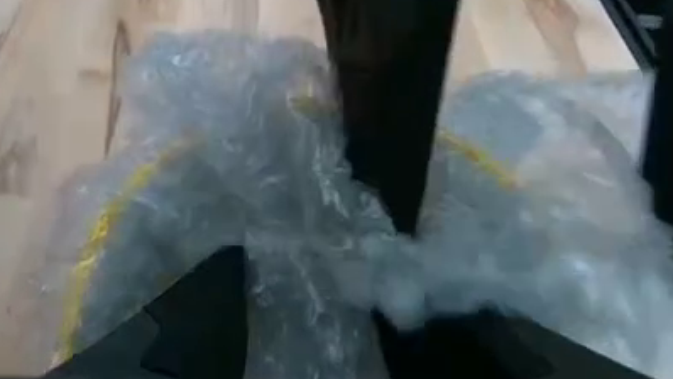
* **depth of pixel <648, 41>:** 14.8 in
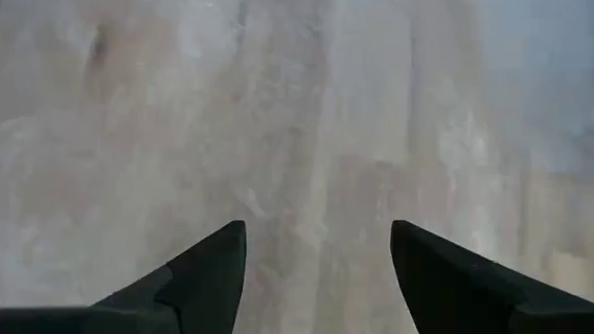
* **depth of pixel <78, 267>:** 5.8 in
